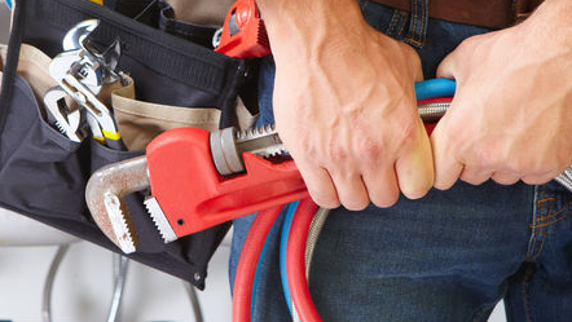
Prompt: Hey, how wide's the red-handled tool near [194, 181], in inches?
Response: around 3.4in

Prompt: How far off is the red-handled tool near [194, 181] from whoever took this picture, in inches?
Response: around 37.5in

